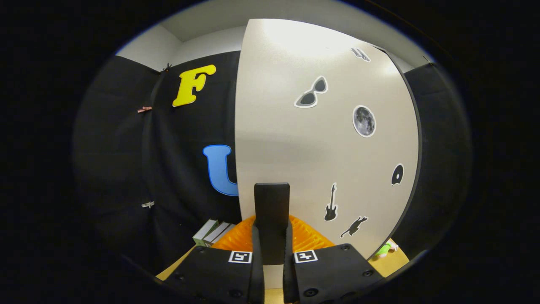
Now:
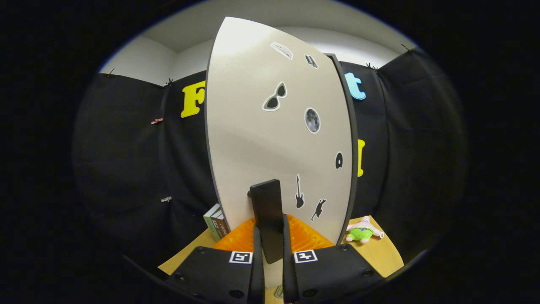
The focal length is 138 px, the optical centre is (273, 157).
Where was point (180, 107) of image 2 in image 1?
[174, 95]
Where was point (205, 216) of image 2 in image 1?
[195, 237]
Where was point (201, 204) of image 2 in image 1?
[188, 213]
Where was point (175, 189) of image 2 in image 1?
[158, 193]
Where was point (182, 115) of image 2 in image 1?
[174, 103]
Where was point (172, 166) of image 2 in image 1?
[156, 166]
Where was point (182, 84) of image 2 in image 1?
[180, 69]
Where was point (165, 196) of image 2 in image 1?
[147, 200]
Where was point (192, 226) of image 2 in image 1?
[178, 238]
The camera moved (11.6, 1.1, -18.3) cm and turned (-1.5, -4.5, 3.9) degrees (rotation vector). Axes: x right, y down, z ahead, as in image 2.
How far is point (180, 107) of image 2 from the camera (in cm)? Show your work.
Match in image 1: (174, 95)
Lens distortion: too large to triangulate
Estimated depth ≈ 85.3 cm
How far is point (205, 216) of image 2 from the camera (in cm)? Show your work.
Match in image 1: (195, 237)
Lens distortion: too large to triangulate
Estimated depth ≈ 57.0 cm
